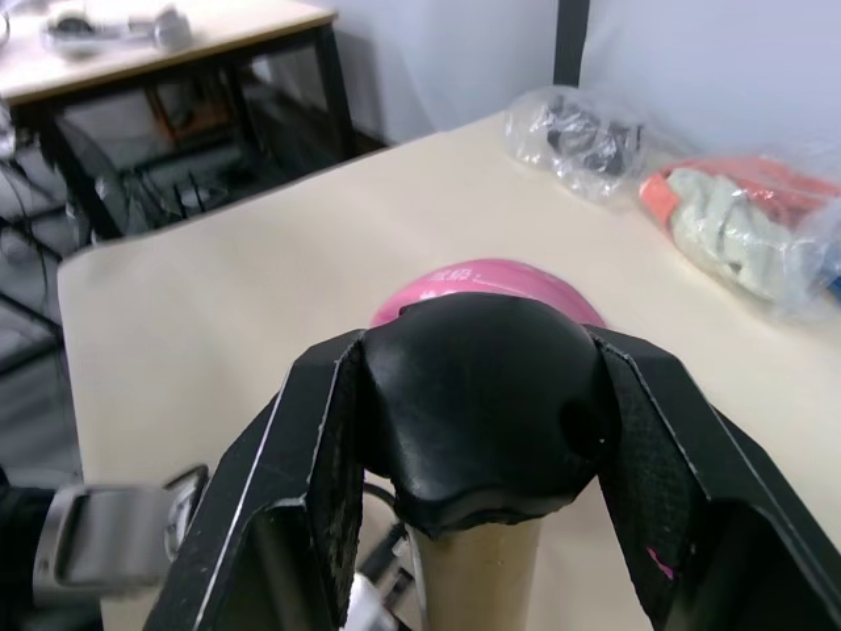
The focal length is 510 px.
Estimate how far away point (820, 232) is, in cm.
47.6
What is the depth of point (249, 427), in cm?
6.6
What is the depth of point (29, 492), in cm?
28.7
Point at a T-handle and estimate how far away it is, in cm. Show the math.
Pixel: (477, 402)
Edges: (365, 462), (598, 462)
Span in pixels = 598 − 365 = 233 px
Physical span ≈ 3.4 cm
Depth = focal length × physical span ÷ span in pixels = 510 × 3.4 ÷ 233 = 7.4 cm
